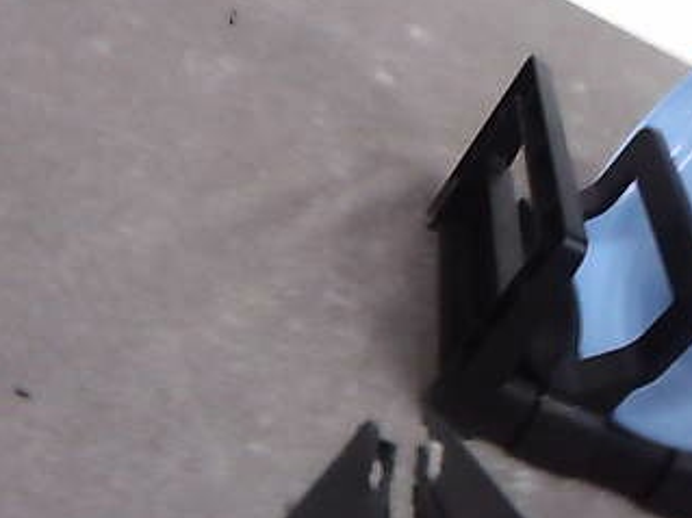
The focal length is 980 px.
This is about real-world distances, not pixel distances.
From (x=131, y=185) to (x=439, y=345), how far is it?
0.118m

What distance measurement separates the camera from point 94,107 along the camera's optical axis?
1.163ft

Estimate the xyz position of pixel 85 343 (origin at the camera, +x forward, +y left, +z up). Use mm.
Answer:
(273, 70, -23)

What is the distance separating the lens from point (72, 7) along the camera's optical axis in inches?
15.63

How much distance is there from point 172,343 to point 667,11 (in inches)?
22.06

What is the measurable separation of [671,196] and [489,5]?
0.337 metres

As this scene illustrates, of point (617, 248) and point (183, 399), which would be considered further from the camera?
point (617, 248)

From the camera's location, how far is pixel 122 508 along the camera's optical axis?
24.2cm

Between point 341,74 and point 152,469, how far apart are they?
0.255 m

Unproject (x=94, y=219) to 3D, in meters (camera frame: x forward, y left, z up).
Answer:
(0.311, 0.078, 0.012)

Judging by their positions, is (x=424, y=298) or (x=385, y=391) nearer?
(x=385, y=391)

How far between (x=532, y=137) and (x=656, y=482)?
12.0 centimetres

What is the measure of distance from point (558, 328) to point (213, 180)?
13.2 cm

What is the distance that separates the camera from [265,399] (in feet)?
0.943

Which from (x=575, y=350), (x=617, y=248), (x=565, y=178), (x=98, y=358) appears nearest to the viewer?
(x=98, y=358)

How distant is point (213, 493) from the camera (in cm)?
25.6

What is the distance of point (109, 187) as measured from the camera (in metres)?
0.326

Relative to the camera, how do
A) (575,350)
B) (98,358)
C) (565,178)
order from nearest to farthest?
(98,358) < (565,178) < (575,350)

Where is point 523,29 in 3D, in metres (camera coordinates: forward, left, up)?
(0.628, -0.115, 0.149)

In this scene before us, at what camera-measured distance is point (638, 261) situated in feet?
1.220

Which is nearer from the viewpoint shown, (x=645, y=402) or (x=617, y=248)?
(x=645, y=402)

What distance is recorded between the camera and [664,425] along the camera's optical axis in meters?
0.301

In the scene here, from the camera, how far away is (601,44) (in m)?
0.682
